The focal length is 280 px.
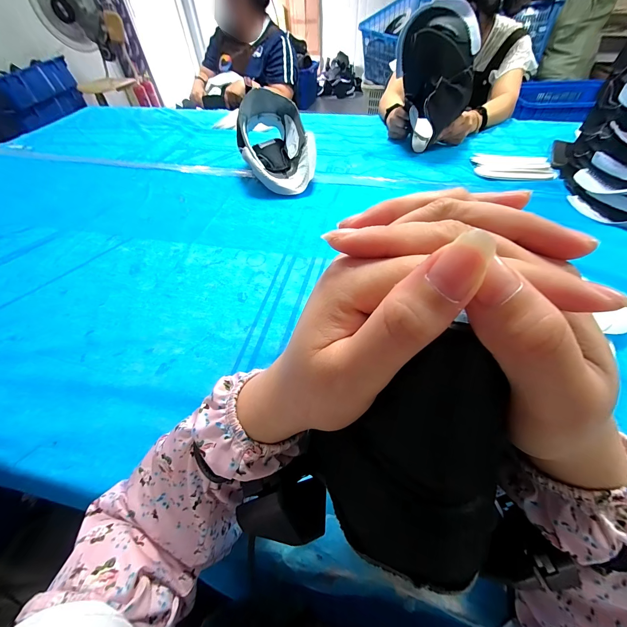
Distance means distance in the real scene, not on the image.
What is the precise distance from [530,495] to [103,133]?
1.40m

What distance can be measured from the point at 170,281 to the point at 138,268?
0.280 feet

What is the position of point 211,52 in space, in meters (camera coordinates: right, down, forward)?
(-0.495, -1.270, 1.353)

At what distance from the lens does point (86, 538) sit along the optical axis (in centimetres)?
19.2

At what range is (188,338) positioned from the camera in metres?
0.42

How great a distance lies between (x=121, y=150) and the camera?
90.0 cm

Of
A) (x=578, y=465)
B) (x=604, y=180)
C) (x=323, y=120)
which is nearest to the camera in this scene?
(x=578, y=465)

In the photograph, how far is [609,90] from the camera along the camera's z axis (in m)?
0.52

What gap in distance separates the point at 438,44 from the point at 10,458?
3.479ft

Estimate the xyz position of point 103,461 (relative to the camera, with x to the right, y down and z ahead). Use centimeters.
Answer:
(-24.2, 17.1, 32.1)

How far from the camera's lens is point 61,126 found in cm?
106.7

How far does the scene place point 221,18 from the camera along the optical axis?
1.19 meters

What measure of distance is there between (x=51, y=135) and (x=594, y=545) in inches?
62.58

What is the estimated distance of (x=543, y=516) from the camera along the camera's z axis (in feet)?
0.45

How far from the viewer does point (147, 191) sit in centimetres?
70.4

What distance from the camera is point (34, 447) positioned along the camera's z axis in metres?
0.33

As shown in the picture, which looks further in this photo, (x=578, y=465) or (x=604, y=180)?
(x=604, y=180)

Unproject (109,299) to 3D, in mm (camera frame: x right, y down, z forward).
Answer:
(-351, -23, 479)

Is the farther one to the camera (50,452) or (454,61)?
(454,61)

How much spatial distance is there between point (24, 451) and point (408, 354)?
0.48 m

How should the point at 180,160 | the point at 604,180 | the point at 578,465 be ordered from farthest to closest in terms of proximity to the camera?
the point at 180,160 > the point at 604,180 > the point at 578,465

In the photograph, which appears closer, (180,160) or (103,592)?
(103,592)

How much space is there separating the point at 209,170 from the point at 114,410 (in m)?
0.68
